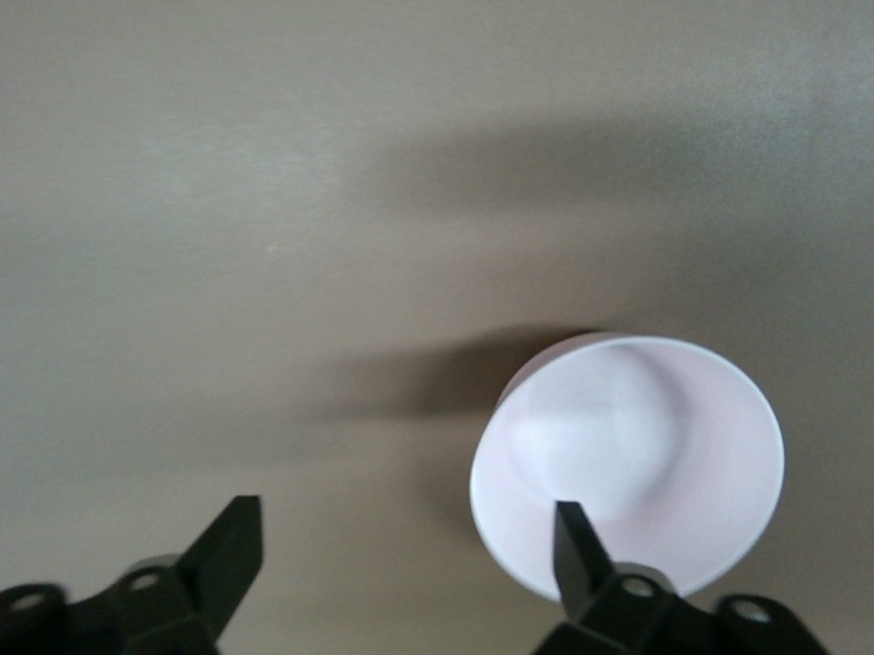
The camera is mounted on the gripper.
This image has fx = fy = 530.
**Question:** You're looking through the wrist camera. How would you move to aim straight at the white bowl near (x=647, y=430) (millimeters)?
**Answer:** right 105 millimeters, up 11 millimeters

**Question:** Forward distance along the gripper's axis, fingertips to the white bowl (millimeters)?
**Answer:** approx. 79 millimeters

